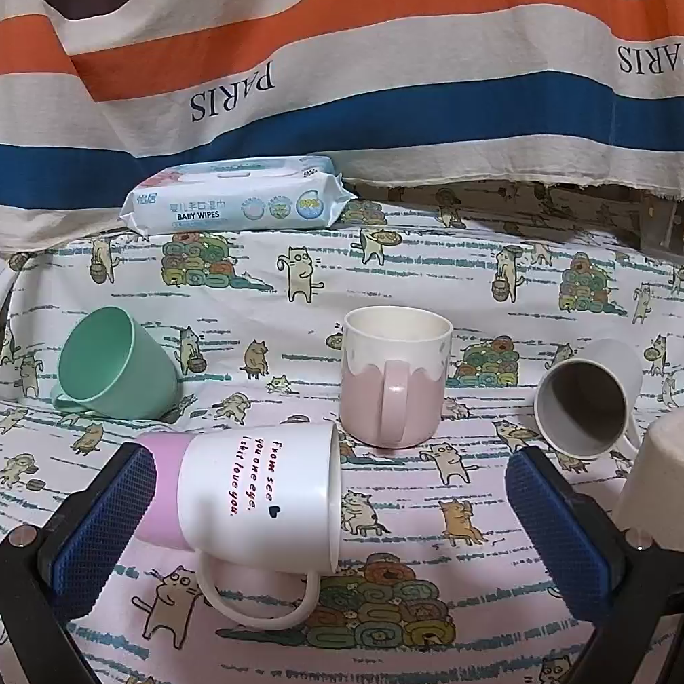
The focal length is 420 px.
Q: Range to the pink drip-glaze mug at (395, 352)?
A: About 27.5 cm.
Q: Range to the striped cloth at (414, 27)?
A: About 33.3 cm.
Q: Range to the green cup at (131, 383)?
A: About 30.8 cm.
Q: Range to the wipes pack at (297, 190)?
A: About 35.1 cm.
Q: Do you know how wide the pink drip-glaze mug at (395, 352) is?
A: About 7.6 cm.
